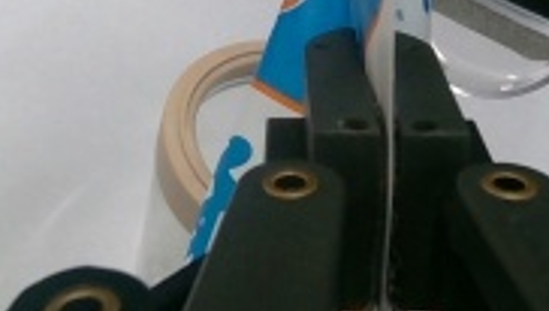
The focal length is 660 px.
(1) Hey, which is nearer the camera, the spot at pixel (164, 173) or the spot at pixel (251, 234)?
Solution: the spot at pixel (251, 234)
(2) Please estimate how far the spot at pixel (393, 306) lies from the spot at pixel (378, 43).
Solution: 0.038 m
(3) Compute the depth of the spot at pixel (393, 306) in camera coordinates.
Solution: 0.092 m
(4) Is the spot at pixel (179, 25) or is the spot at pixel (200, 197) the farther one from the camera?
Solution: the spot at pixel (179, 25)
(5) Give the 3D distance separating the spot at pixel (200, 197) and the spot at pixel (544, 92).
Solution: 0.284 m
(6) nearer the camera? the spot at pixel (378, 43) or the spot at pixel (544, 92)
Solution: the spot at pixel (378, 43)
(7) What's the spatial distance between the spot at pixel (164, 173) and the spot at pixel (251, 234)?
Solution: 0.127 m
